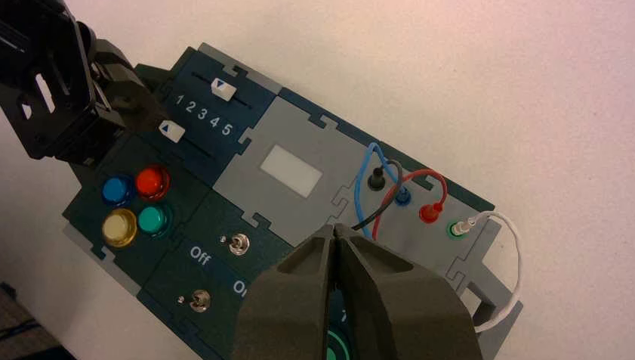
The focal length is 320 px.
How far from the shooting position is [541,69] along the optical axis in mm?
349

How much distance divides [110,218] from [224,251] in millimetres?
106

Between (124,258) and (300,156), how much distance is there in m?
0.174

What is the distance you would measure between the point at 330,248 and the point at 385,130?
0.267m

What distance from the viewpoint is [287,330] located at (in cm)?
6.9

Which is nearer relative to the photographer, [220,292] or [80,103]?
[80,103]

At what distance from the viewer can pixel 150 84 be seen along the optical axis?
0.314m

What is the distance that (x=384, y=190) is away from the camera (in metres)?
0.249

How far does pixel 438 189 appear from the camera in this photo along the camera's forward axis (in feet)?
0.812

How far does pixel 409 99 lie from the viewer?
36.2 centimetres

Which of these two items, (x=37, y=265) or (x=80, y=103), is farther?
(x=37, y=265)

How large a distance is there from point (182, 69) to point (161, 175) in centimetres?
10.7

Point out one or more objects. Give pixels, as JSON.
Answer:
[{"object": "wires", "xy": [367, 221]}]

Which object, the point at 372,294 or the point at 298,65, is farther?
the point at 298,65

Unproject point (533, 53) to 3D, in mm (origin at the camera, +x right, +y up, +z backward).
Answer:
(240, 141, -354)

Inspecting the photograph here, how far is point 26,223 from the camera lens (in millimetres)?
397

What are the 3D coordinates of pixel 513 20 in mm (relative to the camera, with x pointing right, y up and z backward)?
(226, 185, -367)

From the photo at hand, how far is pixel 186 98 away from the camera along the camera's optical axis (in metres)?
0.297
